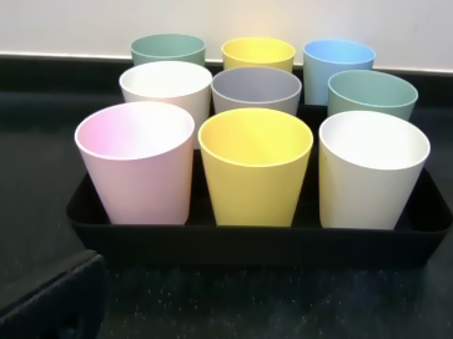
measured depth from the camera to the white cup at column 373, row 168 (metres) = 0.236
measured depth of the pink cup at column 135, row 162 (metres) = 0.241
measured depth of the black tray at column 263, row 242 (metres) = 0.263
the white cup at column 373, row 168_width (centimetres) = 6.3
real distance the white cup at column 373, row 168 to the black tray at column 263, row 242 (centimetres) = 8.5
